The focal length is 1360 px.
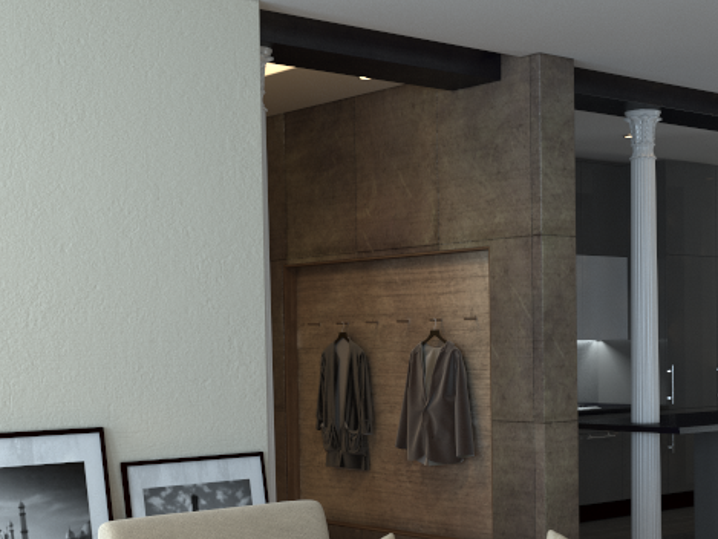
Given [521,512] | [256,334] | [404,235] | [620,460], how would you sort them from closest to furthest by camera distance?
[256,334] → [521,512] → [404,235] → [620,460]

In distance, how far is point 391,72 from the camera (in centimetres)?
732

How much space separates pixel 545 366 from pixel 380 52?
1852mm

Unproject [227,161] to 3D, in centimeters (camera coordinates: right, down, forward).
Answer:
(-57, -47, 606)

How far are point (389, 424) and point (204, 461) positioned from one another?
2660 millimetres

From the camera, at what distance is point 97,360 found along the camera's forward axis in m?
5.61

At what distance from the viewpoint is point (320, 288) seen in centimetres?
897

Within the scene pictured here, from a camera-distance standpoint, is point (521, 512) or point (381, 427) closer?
point (521, 512)

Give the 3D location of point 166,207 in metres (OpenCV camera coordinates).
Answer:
(-0.81, -0.26, 5.86)

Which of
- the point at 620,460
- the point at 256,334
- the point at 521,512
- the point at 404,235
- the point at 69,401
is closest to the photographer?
the point at 69,401

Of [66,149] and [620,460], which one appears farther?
[620,460]

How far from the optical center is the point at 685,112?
339 inches

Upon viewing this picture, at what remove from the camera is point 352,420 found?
8.56 meters

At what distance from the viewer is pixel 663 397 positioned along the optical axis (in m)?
11.4

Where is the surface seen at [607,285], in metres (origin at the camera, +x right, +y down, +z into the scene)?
(2.13, 0.14, 11.57)

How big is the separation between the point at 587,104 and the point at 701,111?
2.80ft

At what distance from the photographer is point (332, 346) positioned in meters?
8.75

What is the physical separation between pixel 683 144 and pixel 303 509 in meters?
7.09

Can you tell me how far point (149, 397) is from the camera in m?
5.75

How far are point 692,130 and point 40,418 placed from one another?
20.0ft

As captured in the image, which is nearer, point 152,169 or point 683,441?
point 152,169

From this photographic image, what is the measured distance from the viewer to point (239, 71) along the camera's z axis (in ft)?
20.1

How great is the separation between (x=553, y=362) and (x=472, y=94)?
160 cm
